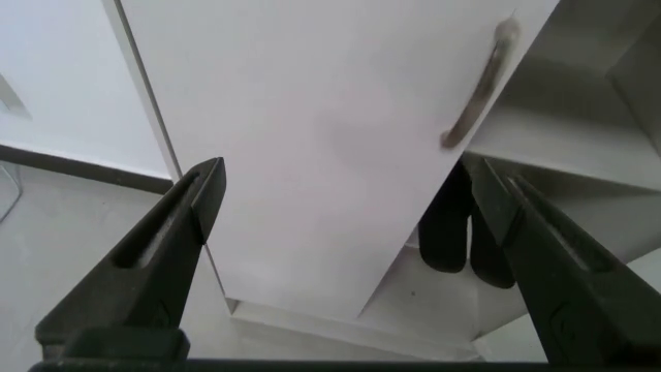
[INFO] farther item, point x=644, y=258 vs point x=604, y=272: point x=644, y=258
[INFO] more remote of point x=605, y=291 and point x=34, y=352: point x=34, y=352
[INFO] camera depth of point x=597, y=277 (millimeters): 74
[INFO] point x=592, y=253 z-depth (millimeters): 80
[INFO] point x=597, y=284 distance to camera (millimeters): 72
